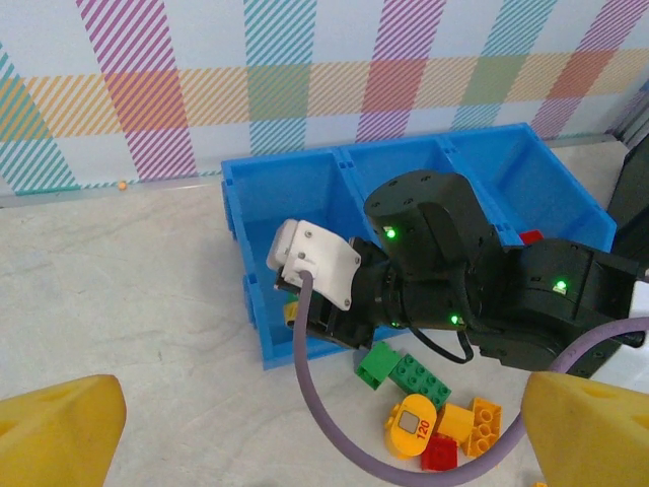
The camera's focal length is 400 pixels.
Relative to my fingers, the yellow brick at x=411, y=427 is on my right.
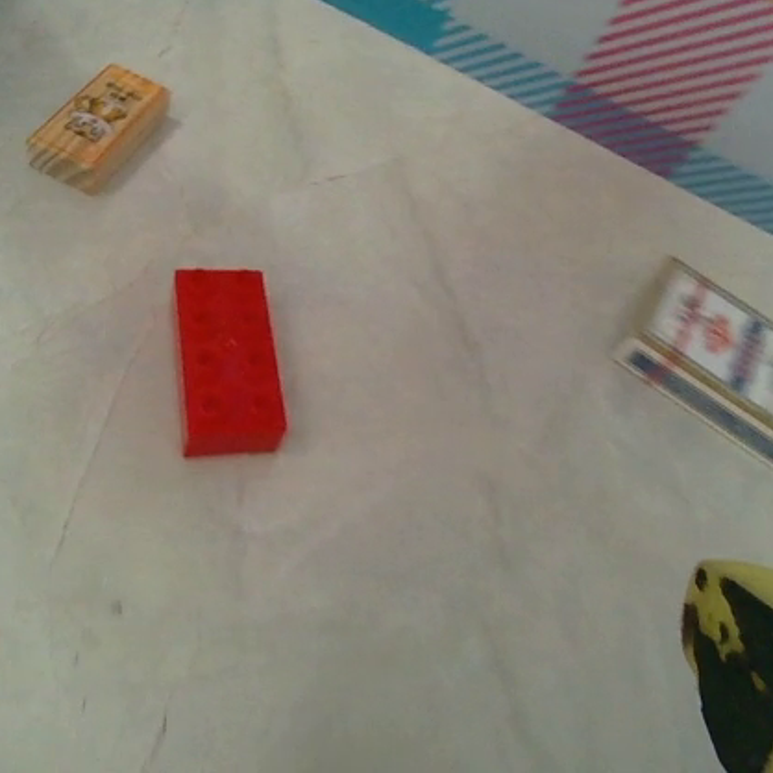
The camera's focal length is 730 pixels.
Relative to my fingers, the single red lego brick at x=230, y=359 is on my left.
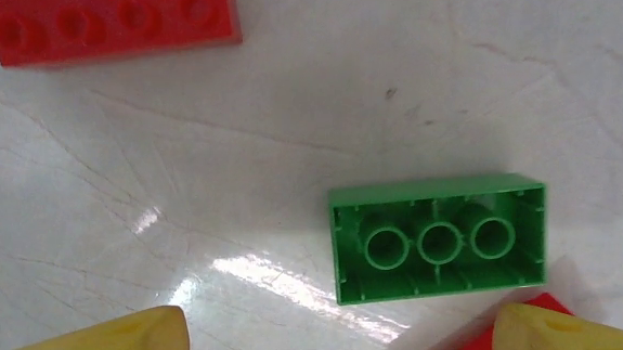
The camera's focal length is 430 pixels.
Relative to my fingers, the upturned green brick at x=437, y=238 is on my right.
